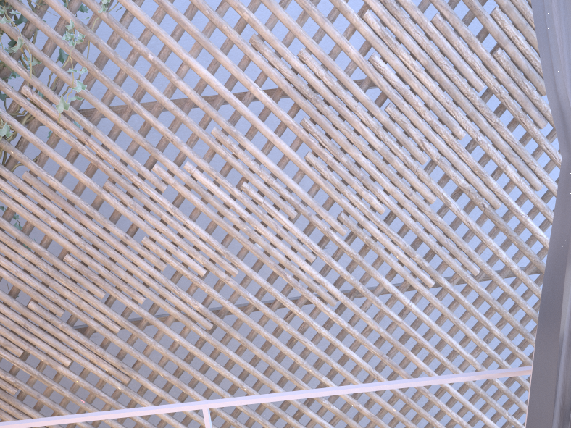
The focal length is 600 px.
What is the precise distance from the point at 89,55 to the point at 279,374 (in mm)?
2026

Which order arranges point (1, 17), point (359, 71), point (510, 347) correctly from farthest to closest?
point (359, 71)
point (510, 347)
point (1, 17)

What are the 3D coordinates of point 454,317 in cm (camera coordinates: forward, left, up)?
(261, -73, -42)

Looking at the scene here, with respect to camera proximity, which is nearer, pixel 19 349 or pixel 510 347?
pixel 19 349

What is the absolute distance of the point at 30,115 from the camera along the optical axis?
7.88ft

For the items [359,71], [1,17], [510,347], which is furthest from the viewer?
[359,71]

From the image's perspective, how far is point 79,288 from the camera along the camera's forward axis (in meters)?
2.41

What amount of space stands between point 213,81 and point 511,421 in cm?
191

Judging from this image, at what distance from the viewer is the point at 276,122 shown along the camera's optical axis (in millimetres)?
3737

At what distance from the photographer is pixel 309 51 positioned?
2.55 meters

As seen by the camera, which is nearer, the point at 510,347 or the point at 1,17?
the point at 1,17

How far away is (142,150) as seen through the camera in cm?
373

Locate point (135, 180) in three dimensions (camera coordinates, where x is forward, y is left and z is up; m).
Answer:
(2.42, 0.56, 0.11)

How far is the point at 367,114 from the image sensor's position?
8.31 ft

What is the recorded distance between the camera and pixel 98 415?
865mm

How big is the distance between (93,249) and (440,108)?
1.42 meters

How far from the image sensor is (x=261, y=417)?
8.26 feet

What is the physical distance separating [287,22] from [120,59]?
59cm

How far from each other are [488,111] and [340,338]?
3.33 feet

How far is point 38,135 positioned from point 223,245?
1.75 m

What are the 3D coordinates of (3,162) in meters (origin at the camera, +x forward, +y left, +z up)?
(2.42, 1.04, 0.17)

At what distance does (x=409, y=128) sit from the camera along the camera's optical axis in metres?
2.55

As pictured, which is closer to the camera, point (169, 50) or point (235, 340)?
point (169, 50)
